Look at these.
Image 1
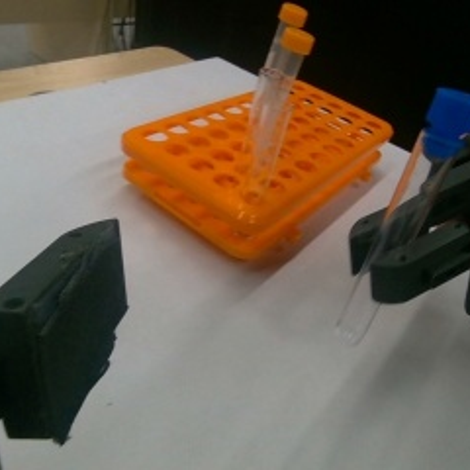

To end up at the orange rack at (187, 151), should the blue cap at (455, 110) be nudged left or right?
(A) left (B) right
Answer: A
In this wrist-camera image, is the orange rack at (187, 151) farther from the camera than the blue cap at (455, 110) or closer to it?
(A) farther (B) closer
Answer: A
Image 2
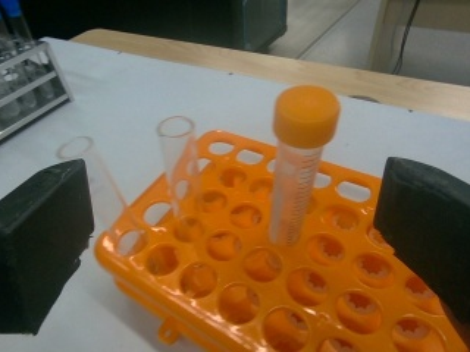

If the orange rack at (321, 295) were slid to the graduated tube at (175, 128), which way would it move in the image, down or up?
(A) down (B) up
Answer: B
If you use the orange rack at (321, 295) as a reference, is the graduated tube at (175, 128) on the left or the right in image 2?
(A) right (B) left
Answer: B
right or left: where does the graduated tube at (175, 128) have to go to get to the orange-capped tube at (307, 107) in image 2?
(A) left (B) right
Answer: B
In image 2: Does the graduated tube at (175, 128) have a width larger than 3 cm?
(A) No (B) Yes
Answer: A
